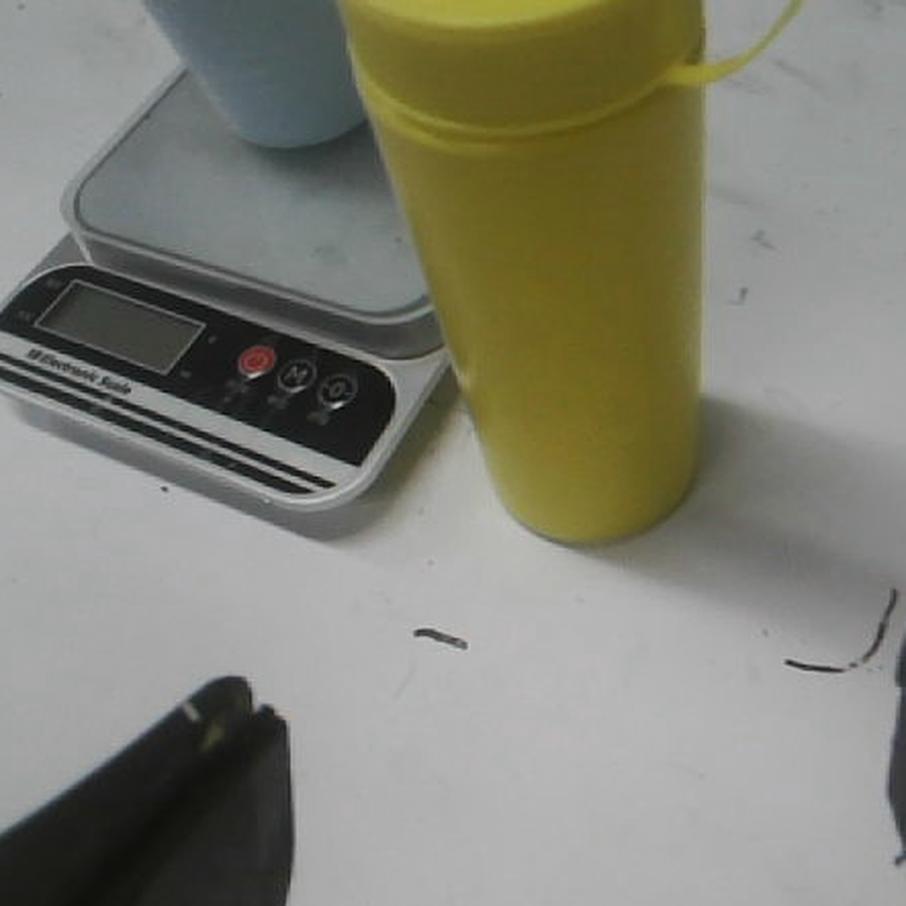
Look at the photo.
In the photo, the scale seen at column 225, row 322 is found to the left of the gripper.
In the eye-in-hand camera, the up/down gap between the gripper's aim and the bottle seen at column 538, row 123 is 7 cm up.
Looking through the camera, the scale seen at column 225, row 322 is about 32 cm away.
